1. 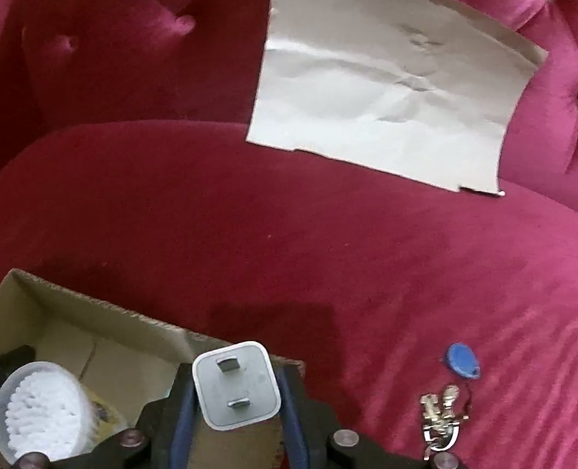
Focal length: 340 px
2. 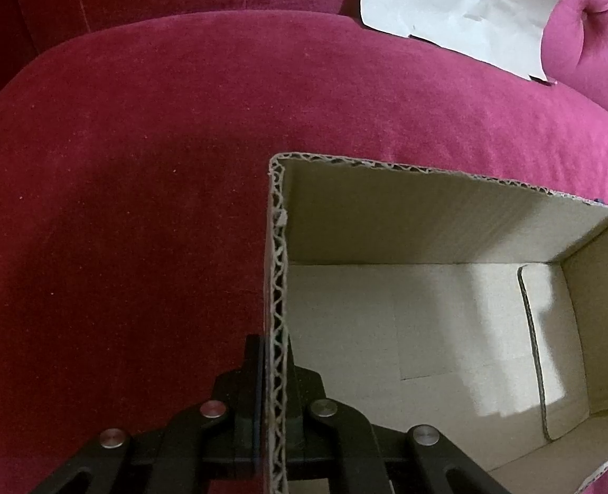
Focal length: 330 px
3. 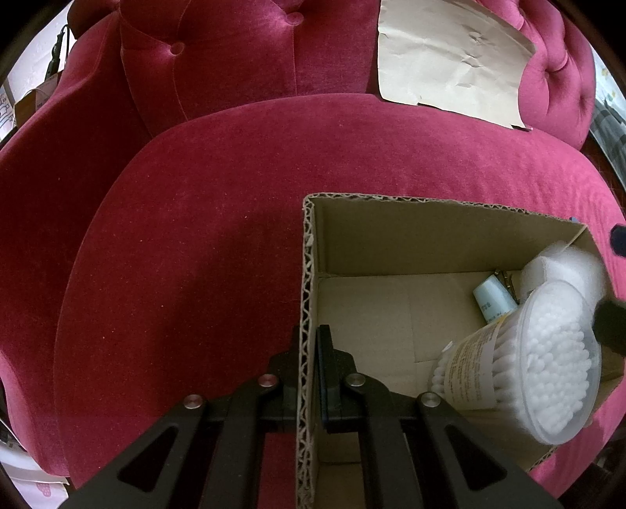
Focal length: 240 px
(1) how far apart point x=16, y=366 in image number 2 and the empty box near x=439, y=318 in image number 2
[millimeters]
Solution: 205
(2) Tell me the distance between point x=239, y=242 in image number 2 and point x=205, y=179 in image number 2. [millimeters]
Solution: 42
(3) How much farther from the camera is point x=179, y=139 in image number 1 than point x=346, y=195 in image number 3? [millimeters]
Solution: 302
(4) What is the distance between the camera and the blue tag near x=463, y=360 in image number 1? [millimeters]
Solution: 224
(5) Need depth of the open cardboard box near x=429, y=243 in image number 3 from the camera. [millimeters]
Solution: 115
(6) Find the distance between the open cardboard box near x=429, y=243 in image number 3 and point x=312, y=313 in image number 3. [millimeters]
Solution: 76
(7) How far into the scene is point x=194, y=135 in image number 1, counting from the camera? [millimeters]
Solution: 397
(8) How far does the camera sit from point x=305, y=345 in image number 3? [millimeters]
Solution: 76
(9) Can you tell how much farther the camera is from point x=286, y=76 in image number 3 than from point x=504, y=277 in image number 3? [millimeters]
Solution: 140
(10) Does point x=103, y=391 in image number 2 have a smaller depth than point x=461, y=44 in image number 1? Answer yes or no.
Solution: yes
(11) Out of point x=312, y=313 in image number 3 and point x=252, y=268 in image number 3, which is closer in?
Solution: point x=312, y=313 in image number 3
